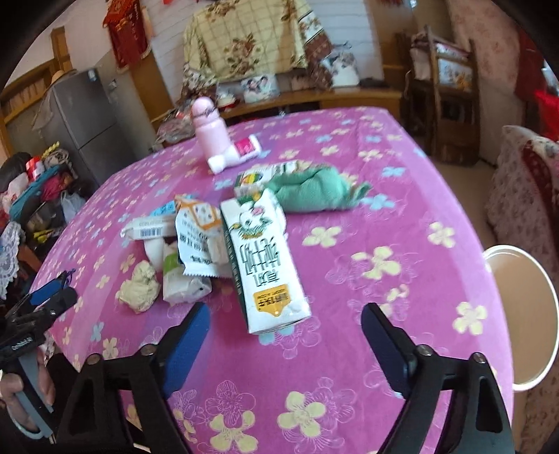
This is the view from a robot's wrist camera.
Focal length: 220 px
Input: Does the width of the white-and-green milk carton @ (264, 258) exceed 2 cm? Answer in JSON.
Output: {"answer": true}
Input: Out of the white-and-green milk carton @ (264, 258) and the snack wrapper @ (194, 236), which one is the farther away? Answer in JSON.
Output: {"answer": "snack wrapper"}
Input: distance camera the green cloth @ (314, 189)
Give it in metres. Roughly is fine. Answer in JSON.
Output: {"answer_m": 0.24}
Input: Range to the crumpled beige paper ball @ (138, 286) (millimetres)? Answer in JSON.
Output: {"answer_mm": 208}
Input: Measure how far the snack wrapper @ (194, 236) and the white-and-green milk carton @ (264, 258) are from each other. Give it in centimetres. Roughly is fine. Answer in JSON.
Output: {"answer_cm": 9}
